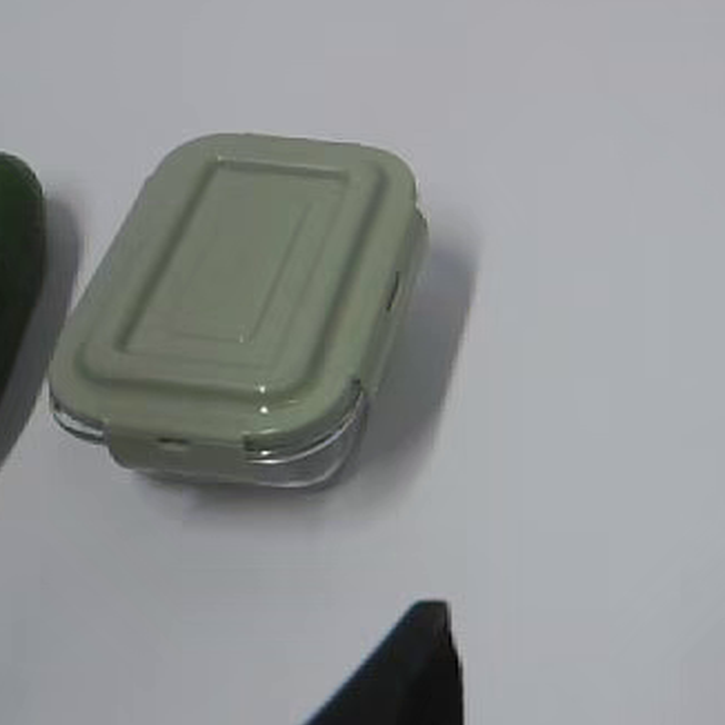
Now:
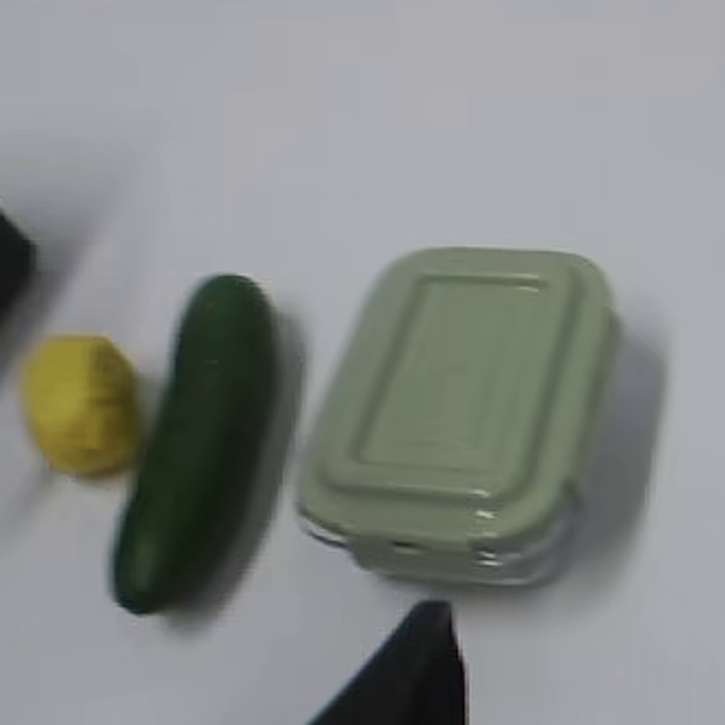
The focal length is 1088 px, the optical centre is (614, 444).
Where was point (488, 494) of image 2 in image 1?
[267, 391]
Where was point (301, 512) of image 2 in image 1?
[56, 405]
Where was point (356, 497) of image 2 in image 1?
[120, 388]
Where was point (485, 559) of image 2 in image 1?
[259, 458]
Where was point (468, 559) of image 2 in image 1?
[239, 457]
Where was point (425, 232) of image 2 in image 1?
[219, 119]
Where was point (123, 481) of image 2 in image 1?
out of view
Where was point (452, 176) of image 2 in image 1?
[251, 63]
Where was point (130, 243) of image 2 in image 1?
out of view
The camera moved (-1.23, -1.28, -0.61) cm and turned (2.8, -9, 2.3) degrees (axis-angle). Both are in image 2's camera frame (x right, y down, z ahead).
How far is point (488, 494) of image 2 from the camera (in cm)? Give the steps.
Same point in image 1: (267, 391)
Lens distortion: small
With the camera's turn undone = (267, 391) rotated by (-2.8, 9, -2.3) degrees = (447, 455)
Parallax in x = 447 - 488 = -41 px
Pixels from centre = 447 - 614 = -167 px
Depth = (focal length × move right - pixels from centre × move ahead) / parallax = (1088 × (-1.23) - (-167) × (-0.61)) / (-41) = (-1338.24 - 101.87) / (-41) = -1440.11 / (-41) = 35.1 cm
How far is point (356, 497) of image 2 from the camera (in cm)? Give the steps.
Same point in image 1: (120, 388)
Lens distortion: small
With the camera's turn undone = (120, 388) rotated by (-2.8, 9, -2.3) degrees = (314, 458)
Parallax in x = 314 - 356 = -42 px
Pixels from centre = 314 - 614 = -300 px
Depth = (focal length × move right - pixels from centre × move ahead) / parallax = (1088 × (-1.23) - (-300) × (-0.61)) / (-42) = (-1338.24 - 183) / (-42) = -1521.24 / (-42) = 36.2 cm
